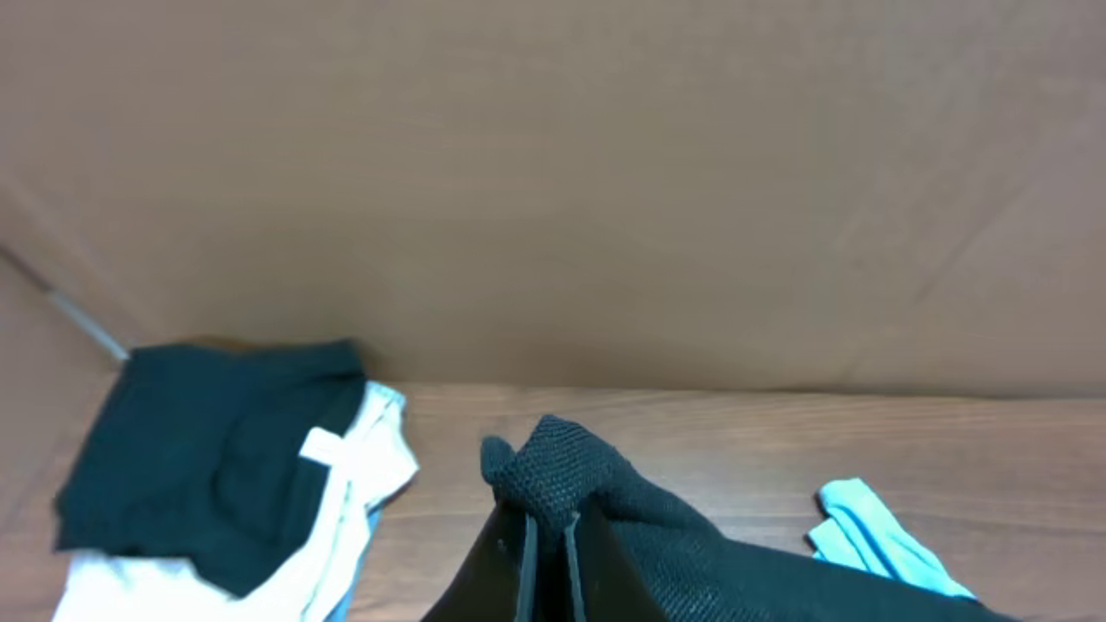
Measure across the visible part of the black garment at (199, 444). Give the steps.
Real size ≈ 20.5 cm
Endpoints: (99, 418), (326, 478)
Size in the image = √((326 − 99)² + (478 − 418)²) = 235 px
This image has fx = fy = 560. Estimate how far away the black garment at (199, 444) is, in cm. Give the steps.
Distance from the camera = focal length × real size ÷ size in the image = 560 × 20.5 ÷ 235 = 48.9 cm
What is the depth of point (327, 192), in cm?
44.4
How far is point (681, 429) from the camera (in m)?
0.683
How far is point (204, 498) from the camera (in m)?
0.446
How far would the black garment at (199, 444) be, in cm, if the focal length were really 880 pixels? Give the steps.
Distance from the camera = focal length × real size ÷ size in the image = 880 × 20.5 ÷ 235 = 76.8 cm
